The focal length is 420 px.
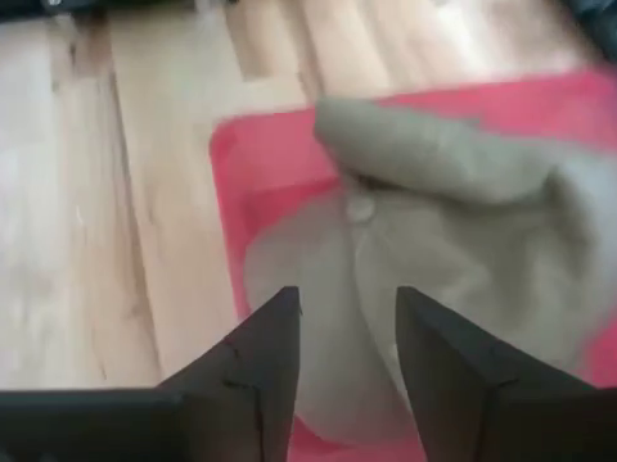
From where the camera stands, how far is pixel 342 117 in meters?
0.198

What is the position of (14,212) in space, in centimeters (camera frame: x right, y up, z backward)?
(-18.8, 1.2, -26.6)

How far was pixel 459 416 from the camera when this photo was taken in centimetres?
7.1

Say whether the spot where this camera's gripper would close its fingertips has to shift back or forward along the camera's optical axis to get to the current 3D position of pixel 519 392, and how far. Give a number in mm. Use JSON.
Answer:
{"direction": "back", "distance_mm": 51}

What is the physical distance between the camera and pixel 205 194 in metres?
0.279

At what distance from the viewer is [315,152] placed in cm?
25.9

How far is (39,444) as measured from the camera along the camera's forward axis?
35 mm

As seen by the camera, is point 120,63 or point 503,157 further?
point 120,63

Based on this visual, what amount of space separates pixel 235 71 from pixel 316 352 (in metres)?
0.226

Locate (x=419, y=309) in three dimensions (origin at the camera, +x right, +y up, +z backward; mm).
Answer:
(24, -17, -89)

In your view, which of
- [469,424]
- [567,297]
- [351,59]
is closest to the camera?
[469,424]

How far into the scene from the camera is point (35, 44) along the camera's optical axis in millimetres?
317

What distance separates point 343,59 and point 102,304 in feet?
0.818

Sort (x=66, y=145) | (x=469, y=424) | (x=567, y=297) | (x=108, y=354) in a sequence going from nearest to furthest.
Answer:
1. (x=469, y=424)
2. (x=567, y=297)
3. (x=108, y=354)
4. (x=66, y=145)

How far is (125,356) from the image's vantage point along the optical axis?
0.237 m

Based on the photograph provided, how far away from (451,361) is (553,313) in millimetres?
137

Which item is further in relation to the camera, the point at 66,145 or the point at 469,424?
the point at 66,145

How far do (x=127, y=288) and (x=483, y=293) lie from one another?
0.656 feet

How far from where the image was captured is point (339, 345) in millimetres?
195

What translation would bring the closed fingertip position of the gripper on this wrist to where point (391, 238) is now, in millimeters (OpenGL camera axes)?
(29, 16, -97)

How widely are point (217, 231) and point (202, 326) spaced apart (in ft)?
0.200

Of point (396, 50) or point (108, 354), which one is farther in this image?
point (396, 50)

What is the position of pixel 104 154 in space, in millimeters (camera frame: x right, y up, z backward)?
(-139, 52, -285)

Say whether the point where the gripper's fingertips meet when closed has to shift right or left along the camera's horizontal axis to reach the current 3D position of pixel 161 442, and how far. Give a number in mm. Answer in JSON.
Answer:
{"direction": "left", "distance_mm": 24}

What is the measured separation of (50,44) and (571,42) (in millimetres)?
427

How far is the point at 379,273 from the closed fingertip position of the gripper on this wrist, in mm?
96

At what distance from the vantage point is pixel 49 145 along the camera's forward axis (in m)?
0.285
